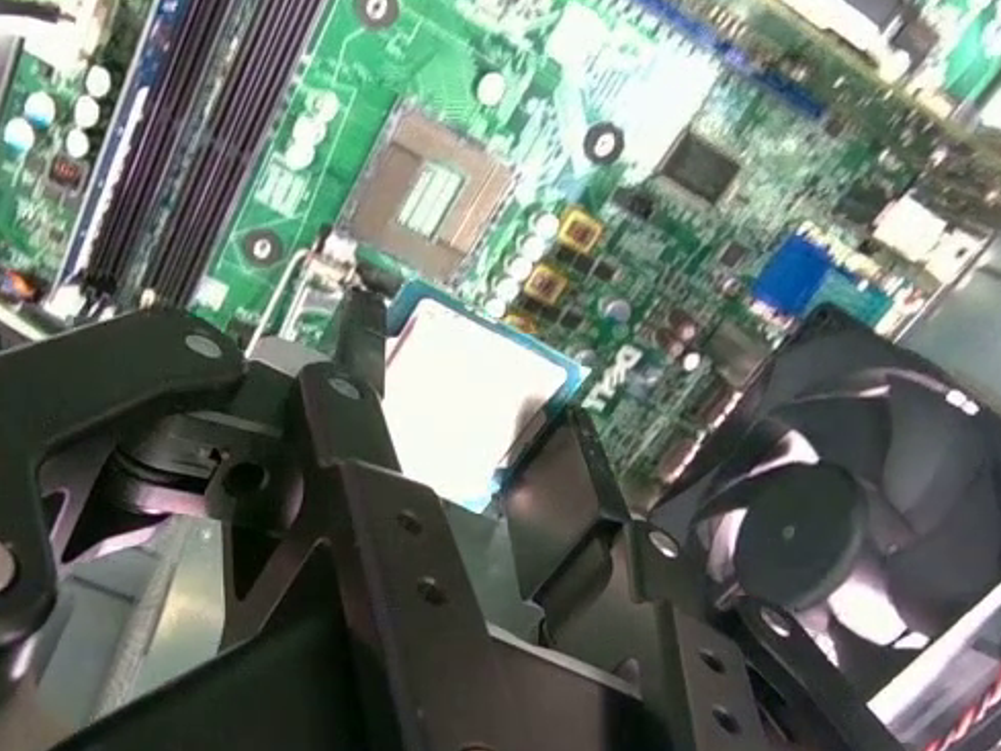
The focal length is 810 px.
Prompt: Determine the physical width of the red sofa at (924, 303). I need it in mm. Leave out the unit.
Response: not in the image

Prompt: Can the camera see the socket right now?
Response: yes

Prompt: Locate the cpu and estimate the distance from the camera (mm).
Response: (467, 389), 148 mm

